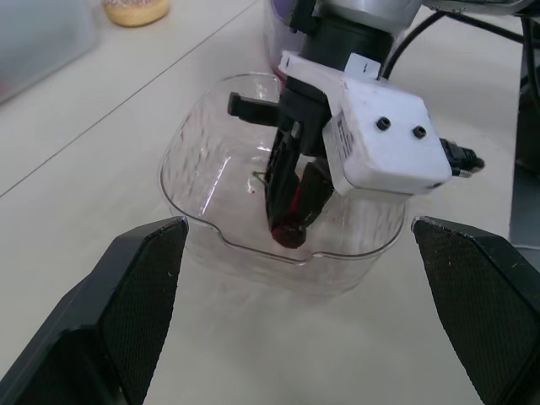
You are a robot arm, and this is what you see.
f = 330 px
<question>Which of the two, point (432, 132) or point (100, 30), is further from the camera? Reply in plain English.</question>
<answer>Farther: point (100, 30)</answer>
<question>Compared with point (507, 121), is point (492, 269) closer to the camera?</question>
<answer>Yes.</answer>
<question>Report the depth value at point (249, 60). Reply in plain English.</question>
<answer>40.8cm, roughly.</answer>
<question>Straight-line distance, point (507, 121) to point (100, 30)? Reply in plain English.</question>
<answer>Around 51.5cm.</answer>
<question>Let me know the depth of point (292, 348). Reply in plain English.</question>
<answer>Looks like 21.3cm.</answer>
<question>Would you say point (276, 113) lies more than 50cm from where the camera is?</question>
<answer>No.</answer>
